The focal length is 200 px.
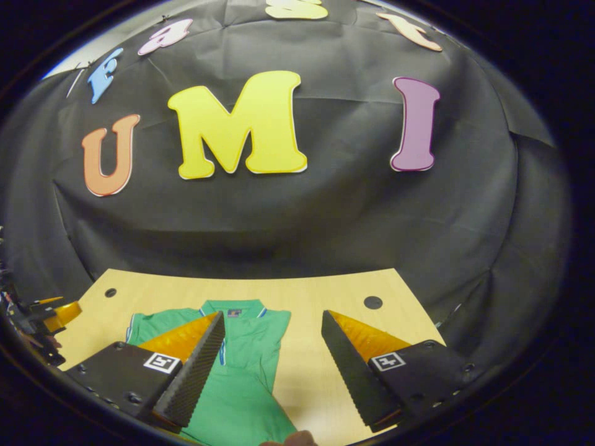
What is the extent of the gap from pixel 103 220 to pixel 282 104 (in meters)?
0.78

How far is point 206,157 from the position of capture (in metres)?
0.44

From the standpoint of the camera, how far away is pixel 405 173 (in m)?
0.47

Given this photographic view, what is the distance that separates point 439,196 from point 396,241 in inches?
8.55

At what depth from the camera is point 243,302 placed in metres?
0.48

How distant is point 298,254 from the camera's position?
59.7cm

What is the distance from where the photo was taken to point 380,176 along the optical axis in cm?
48.5

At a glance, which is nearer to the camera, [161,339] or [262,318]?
[161,339]

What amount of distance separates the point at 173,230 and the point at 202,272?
19.5 centimetres

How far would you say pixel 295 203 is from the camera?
0.52 m

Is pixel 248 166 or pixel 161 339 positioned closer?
pixel 161 339

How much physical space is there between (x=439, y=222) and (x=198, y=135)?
766 millimetres

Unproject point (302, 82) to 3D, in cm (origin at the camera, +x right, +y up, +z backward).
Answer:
(2.8, 38.5, -36.7)

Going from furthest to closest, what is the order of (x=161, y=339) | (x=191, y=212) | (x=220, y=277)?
(x=220, y=277), (x=191, y=212), (x=161, y=339)

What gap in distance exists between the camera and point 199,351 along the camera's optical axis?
0.08 metres

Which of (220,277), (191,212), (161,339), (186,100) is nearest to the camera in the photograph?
(161,339)

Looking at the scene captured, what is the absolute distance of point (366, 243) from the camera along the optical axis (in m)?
0.59

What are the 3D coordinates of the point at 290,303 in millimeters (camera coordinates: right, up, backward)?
(-13, -245, -498)

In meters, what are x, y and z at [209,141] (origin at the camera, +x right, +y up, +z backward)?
(-0.213, 0.235, -0.423)

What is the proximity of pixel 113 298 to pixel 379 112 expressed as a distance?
3.291 ft

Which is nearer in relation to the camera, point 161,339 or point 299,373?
point 161,339

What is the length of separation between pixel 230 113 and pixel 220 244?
0.42m

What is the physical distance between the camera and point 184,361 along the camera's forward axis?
63mm
